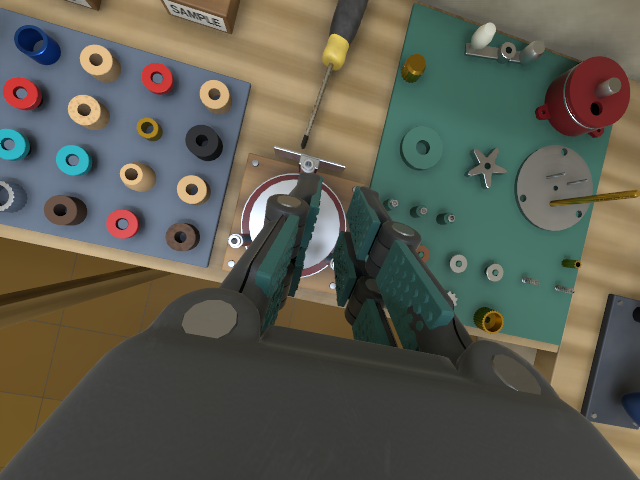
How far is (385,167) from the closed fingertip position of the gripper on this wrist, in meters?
0.195

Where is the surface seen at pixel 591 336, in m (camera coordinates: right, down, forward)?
(0.384, 0.136, 0.330)

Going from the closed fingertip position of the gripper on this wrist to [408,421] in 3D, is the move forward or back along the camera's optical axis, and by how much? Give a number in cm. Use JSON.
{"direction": "back", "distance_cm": 9.9}

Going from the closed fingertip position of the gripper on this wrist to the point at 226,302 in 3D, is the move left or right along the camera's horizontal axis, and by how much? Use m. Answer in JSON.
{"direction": "left", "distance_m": 0.021}

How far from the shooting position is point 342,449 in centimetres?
2.6

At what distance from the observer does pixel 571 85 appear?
0.278 metres

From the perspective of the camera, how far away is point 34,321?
93.2 cm

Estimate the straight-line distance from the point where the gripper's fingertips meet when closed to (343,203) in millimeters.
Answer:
147

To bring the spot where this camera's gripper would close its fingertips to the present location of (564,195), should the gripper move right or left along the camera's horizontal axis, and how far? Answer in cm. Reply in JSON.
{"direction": "right", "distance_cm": 31.9}

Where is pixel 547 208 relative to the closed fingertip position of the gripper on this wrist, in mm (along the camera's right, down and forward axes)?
(294, -38, 178)

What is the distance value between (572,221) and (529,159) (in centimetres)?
10.3

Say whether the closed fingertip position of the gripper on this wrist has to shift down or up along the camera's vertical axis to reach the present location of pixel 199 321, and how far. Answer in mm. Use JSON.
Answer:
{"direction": "down", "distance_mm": 16}

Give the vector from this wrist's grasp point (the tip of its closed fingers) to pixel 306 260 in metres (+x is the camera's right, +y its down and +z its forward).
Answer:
(-0.016, 0.021, 0.073)

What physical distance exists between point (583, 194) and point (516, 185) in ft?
0.322

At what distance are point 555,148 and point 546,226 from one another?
0.103 metres

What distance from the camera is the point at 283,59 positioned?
0.277 m

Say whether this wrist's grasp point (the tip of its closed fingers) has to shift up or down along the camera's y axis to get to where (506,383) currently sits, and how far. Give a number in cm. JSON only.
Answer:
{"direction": "down", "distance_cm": 2.9}

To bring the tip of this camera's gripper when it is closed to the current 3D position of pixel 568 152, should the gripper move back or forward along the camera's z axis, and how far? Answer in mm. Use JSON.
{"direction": "forward", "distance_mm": 179}

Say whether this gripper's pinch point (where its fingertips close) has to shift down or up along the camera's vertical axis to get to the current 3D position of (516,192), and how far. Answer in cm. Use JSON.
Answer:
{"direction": "up", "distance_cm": 5.8}

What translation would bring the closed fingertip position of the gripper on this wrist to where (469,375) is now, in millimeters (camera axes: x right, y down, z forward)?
(23, 28, -86)
